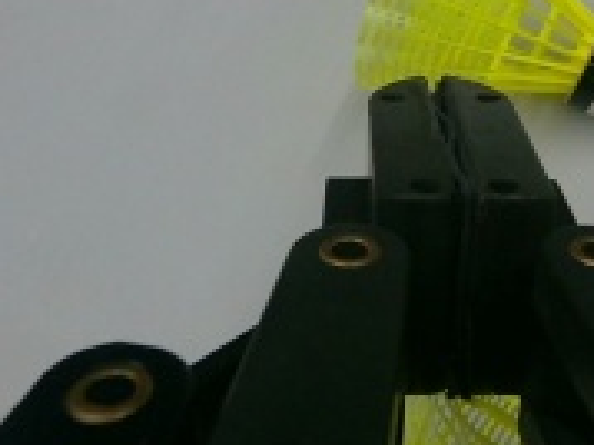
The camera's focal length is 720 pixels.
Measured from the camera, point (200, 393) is 2.7 inches away.
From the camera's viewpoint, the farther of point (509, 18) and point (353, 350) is point (509, 18).
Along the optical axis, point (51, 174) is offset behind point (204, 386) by 7.6 inches.
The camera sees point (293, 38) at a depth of 9.8 inches.
